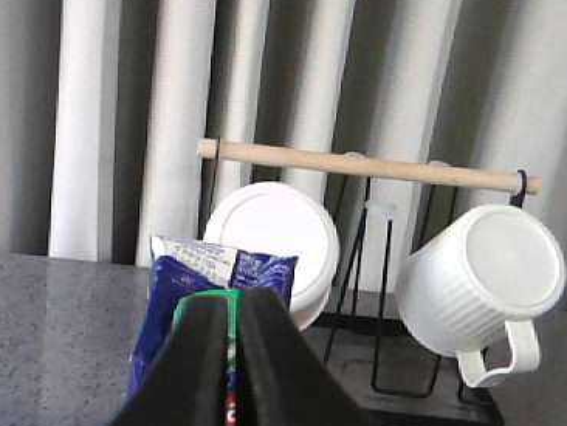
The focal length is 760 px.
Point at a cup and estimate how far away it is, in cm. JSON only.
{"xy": [473, 288], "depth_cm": 46.9}
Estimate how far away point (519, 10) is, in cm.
67.0
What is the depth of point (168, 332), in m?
0.28
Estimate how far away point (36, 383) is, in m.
0.54
